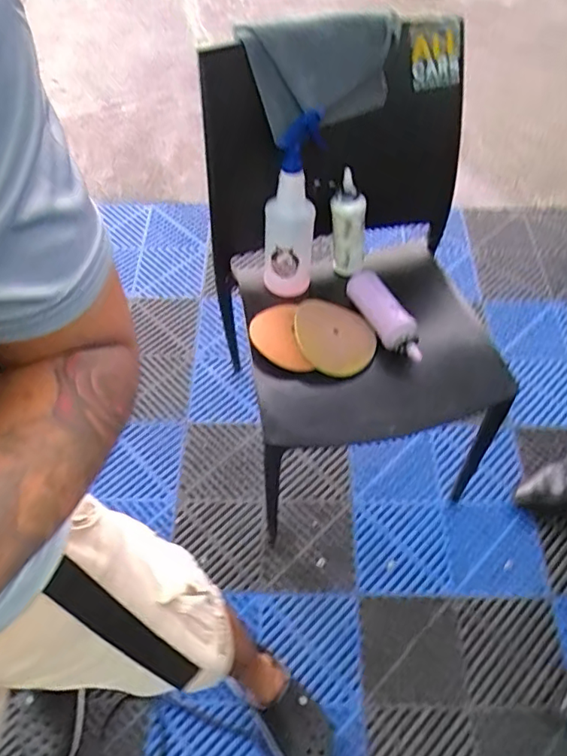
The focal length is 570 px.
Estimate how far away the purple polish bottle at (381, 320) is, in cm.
99.6
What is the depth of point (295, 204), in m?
0.975
